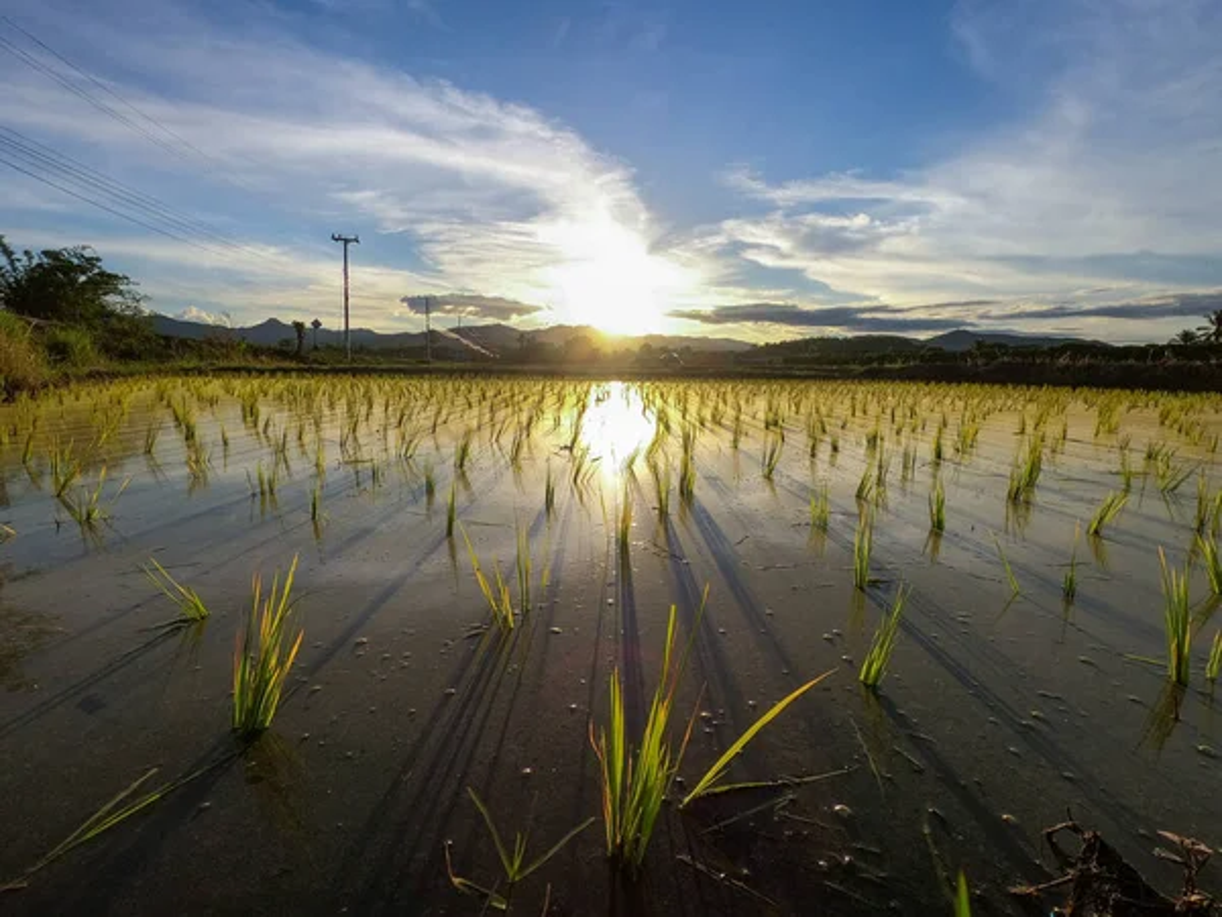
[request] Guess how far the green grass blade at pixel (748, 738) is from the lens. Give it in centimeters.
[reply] 68.9 centimeters
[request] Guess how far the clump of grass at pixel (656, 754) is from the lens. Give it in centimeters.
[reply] 59.3 centimeters
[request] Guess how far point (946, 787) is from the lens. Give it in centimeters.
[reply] 68.2 centimeters
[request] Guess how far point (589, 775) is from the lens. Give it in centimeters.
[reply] 69.9 centimeters
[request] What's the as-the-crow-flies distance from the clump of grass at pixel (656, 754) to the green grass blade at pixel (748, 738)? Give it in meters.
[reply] 0.136 meters
